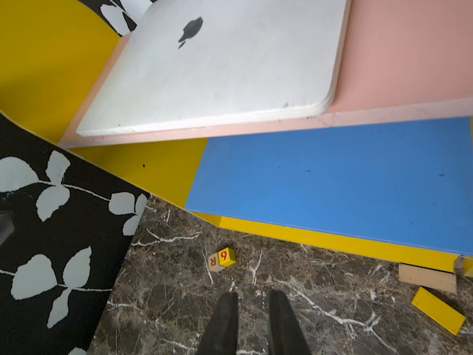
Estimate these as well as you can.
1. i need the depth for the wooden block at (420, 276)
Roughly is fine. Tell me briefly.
0.40 metres from the camera.
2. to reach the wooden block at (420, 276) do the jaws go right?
Yes.
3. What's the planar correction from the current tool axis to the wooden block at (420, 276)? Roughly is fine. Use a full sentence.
Move the gripper 0.27 metres to the right and 0.25 metres down.
